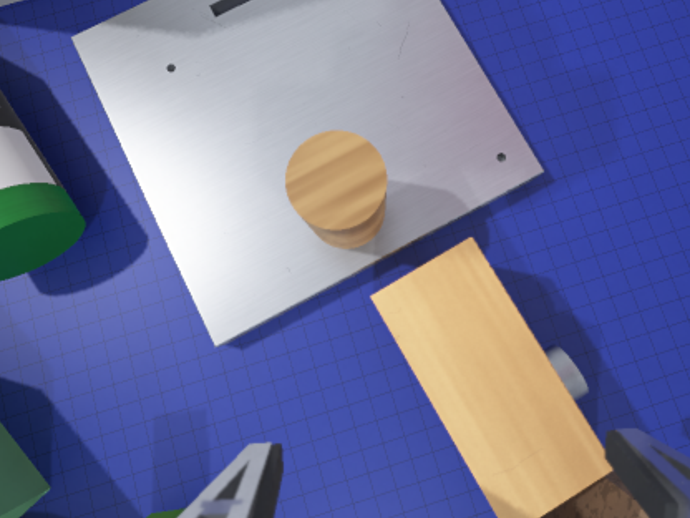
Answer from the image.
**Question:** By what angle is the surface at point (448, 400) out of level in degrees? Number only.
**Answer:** 0

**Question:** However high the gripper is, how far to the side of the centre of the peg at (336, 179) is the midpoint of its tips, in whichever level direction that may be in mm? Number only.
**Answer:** 80

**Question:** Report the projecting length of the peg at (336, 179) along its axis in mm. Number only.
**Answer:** 56

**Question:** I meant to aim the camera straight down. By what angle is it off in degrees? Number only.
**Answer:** 6

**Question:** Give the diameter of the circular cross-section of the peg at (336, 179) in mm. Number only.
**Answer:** 34

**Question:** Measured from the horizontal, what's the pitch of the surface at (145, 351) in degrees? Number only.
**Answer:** 0

